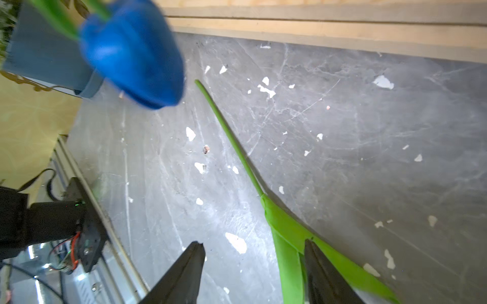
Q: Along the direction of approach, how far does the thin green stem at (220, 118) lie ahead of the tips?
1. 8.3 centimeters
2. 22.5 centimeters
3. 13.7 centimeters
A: 3.
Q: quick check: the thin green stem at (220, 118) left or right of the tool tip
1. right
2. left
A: 2.
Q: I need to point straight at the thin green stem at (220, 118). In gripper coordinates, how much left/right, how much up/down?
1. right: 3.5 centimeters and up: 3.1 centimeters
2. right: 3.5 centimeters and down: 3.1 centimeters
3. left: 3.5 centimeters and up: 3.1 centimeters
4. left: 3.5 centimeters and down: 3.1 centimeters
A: 3.
